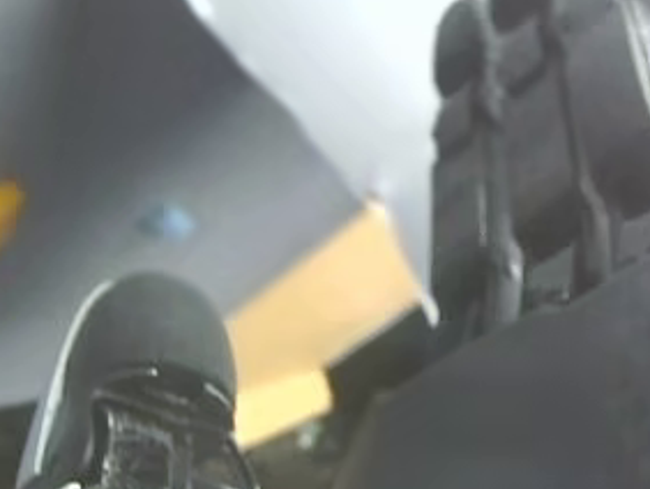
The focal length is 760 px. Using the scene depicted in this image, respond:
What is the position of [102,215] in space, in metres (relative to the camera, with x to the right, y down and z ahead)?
(-0.125, -0.018, 0.484)

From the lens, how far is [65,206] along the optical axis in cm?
45.7

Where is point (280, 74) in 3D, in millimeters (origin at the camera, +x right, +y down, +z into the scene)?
(-15, -56, 257)

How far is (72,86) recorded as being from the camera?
15.12 inches

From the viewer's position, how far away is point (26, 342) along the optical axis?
0.543 meters

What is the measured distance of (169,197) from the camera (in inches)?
20.03

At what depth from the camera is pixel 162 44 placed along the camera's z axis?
39.6cm

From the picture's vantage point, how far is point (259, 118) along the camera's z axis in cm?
49.6

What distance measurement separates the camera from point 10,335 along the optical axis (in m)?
0.523

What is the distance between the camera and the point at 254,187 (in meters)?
0.563

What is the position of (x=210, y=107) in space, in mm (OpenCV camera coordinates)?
(-64, -79, 458)

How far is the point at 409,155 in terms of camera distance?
23.5 cm
